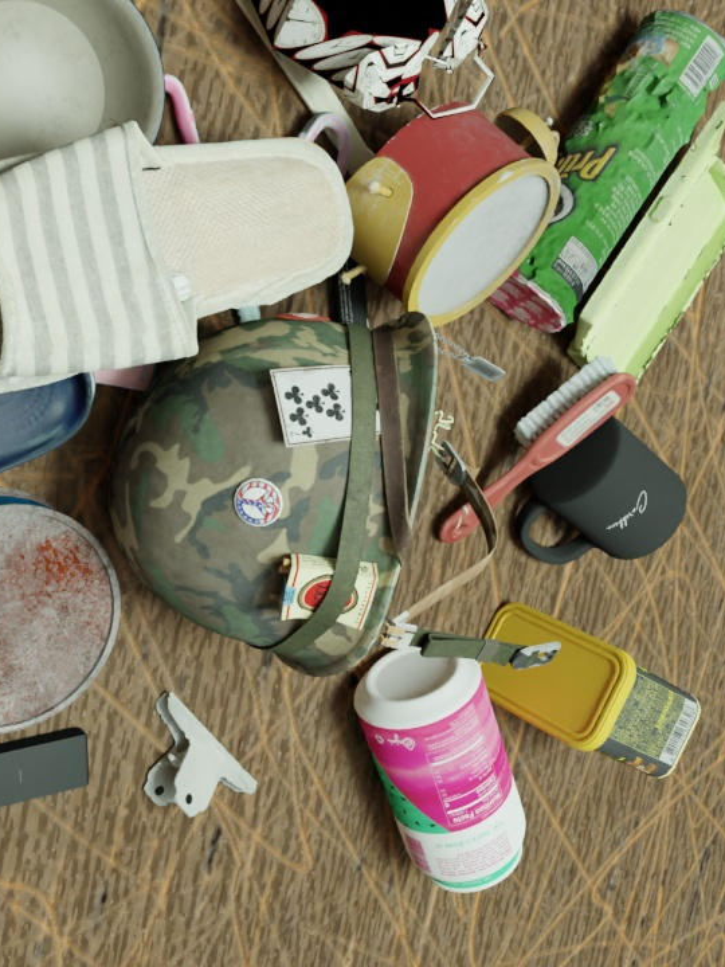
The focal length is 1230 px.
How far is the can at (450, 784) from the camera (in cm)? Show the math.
Edge pixels: (404, 647), (480, 891)
True size ≈ 17.8 cm
Size in the image = sqrt((480 - 404)^2 + (891 - 647)^2) = 256 px
Distance = focal length * true size / size in the image = 1230 * 17.8 / 256 = 85.5 cm
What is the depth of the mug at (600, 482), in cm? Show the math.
Edge pixels: (532, 557), (663, 460)
True size ≈ 11.7 cm
Size in the image = sqrt((663 - 532)^2 + (557 - 460)^2) = 163 px
Distance = focal length * true size / size in the image = 1230 * 11.7 / 163 = 88.3 cm
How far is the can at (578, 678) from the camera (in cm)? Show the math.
Edge pixels: (484, 635), (692, 734)
True size ≈ 16.5 cm
Size in the image = sqrt((692 - 484)^2 + (734 - 635)^2) = 230 px
Distance = focal length * true size / size in the image = 1230 * 16.5 / 230 = 88.2 cm
